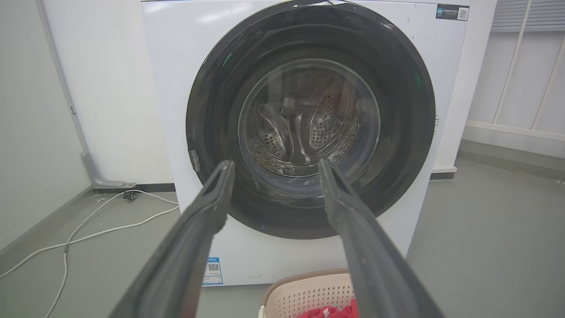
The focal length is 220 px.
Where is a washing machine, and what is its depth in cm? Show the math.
Location: (301, 81)
Opposite edges: (166, 142), (438, 142)
Span in pixels = 438 - 166 = 272 px
Actual span ~ 59.5 cm
Depth = focal length * actual span / span in pixels = 220 * 59.5 / 272 = 48.1 cm
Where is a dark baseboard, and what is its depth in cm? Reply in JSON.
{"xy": [444, 176], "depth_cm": 121.4}
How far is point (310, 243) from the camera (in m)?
0.573
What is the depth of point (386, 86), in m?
0.408
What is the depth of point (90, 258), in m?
0.751
